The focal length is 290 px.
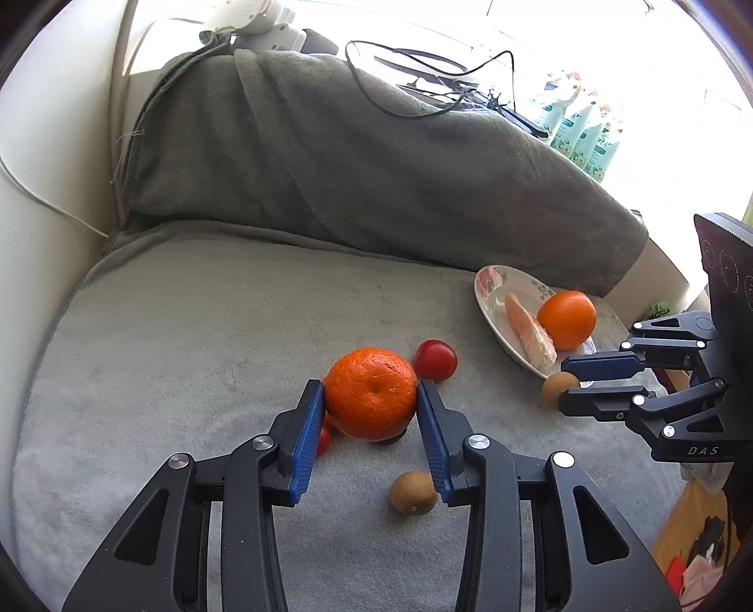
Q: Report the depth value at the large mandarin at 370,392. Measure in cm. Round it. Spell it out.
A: eleven centimetres
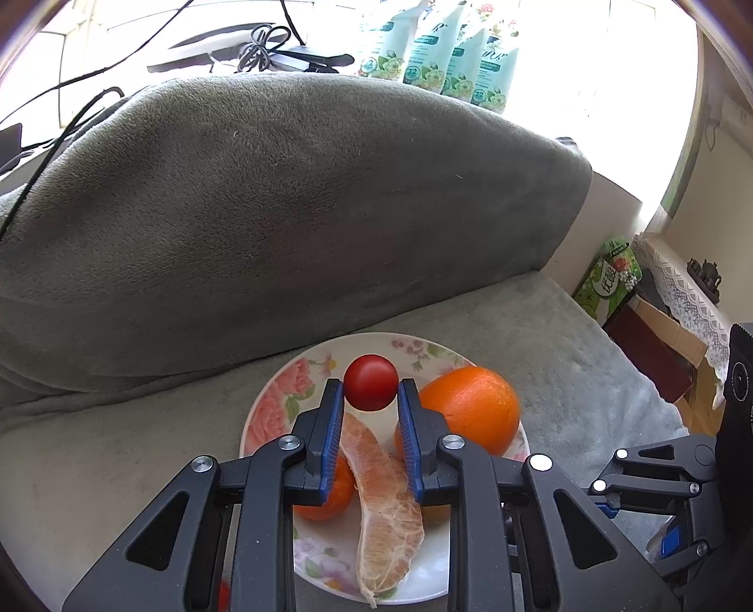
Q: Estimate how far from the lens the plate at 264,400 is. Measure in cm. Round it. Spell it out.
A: sixteen centimetres
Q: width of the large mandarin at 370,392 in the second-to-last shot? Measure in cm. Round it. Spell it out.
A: four centimetres
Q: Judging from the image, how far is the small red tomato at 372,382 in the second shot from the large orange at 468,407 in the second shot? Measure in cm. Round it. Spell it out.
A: six centimetres
